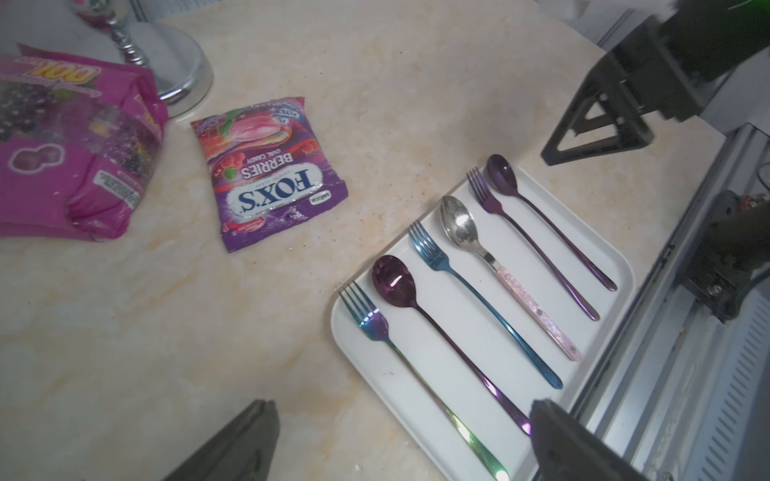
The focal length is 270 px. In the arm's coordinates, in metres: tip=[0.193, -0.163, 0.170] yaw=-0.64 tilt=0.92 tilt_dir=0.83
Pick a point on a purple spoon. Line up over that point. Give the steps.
Purple spoon: at (394, 281)
Where the gripper would land: (367, 393)
Error right in the picture ≈ 0.022 m
Error up in the picture ≈ 0.088 m
Picture right, in the arm's axes = (cos(yaw), sin(yaw)) = (cos(-0.64), sin(-0.64)) = (0.802, -0.597)
Picture up, in the arm's axes = (-sin(yaw), cos(yaw)) = (0.597, 0.802)
Move = error right × picture right + error up × picture up = 0.022 × (0.802, -0.597) + 0.088 × (0.597, 0.802) = (0.070, 0.057) m
Goal = tip + move = (0.193, -0.163) + (0.070, 0.057) = (0.263, -0.106) m
Distance to move = √(0.070² + 0.057²) = 0.090 m
Lined up before moving (within 0.02 m)? 0.090 ≥ 0.02, so no
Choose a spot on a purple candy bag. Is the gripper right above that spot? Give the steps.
Purple candy bag: at (276, 182)
Where the gripper would land: (367, 393)
Error right in the picture ≈ -0.098 m
Error up in the picture ≈ 0.177 m
Picture right, in the arm's axes = (cos(yaw), sin(yaw)) = (cos(-0.64), sin(-0.64)) = (0.802, -0.597)
Picture up, in the arm's axes = (-sin(yaw), cos(yaw)) = (0.597, 0.802)
Move = error right × picture right + error up × picture up = -0.098 × (0.802, -0.597) + 0.177 × (0.597, 0.802) = (0.027, 0.200) m
Goal = tip + move = (0.193, -0.163) + (0.027, 0.200) = (0.220, 0.037) m
Distance to move = √(0.027² + 0.200²) = 0.202 m
Lined up (within 0.02 m)? 0.202 ≥ 0.02, so no
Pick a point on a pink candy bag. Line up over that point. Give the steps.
Pink candy bag: at (84, 114)
Where the gripper would land: (367, 393)
Error right in the picture ≈ -0.247 m
Error up in the picture ≈ 0.199 m
Picture right, in the arm's axes = (cos(yaw), sin(yaw)) = (cos(-0.64), sin(-0.64)) = (0.802, -0.597)
Picture up, in the arm's axes = (-sin(yaw), cos(yaw)) = (0.597, 0.802)
Move = error right × picture right + error up × picture up = -0.247 × (0.802, -0.597) + 0.199 × (0.597, 0.802) = (-0.079, 0.307) m
Goal = tip + move = (0.193, -0.163) + (-0.079, 0.307) = (0.114, 0.144) m
Distance to move = √((-0.079)² + 0.307²) = 0.317 m
Lined up before moving (within 0.02 m)? 0.317 ≥ 0.02, so no
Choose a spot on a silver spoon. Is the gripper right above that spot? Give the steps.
Silver spoon: at (458, 223)
Where the gripper would land: (367, 393)
Error right in the picture ≈ 0.093 m
Error up in the picture ≈ 0.155 m
Picture right, in the arm's axes = (cos(yaw), sin(yaw)) = (cos(-0.64), sin(-0.64)) = (0.802, -0.597)
Picture up, in the arm's axes = (-sin(yaw), cos(yaw)) = (0.597, 0.802)
Move = error right × picture right + error up × picture up = 0.093 × (0.802, -0.597) + 0.155 × (0.597, 0.802) = (0.167, 0.069) m
Goal = tip + move = (0.193, -0.163) + (0.167, 0.069) = (0.360, -0.094) m
Distance to move = √(0.167² + 0.069²) = 0.181 m
Lined up (within 0.02 m)? 0.181 ≥ 0.02, so no
